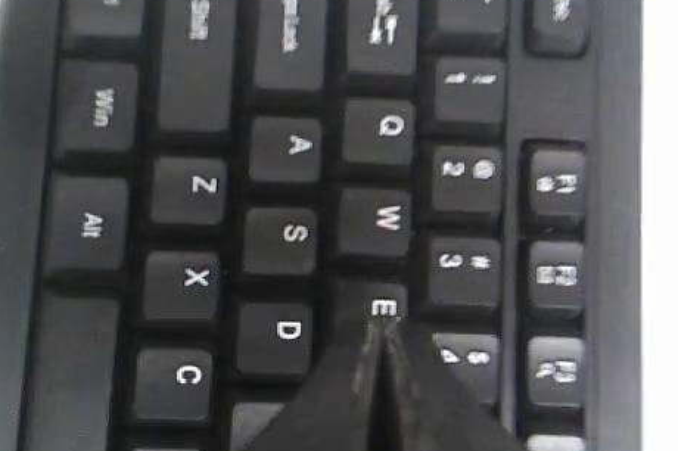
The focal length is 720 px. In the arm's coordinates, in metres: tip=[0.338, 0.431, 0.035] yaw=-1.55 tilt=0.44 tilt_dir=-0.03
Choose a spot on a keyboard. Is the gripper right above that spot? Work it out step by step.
Keyboard: pixel (198, 106)
Going straight down, the gripper lands at: (373, 386)
Error right in the picture ≈ -0.037 m
Error up in the picture ≈ 0.057 m
Picture right, in the arm's axes = (cos(yaw), sin(yaw)) = (cos(-1.55), sin(-1.55)) = (0.021, -1.000)
Picture up, in the arm's axes = (-sin(yaw), cos(yaw)) = (1.000, 0.021)
Move = error right · picture right + error up · picture up = -0.037 · (0.021, -1.000) + 0.057 · (1.000, 0.021) = (0.056, 0.038) m
Goal = tip + move = (0.338, 0.431) + (0.056, 0.038) = (0.394, 0.469) m
Length of the move = √(0.056² + 0.038²) = 0.068 m
Lined up (within 0.02 m)? 0.068 ≥ 0.02, so no
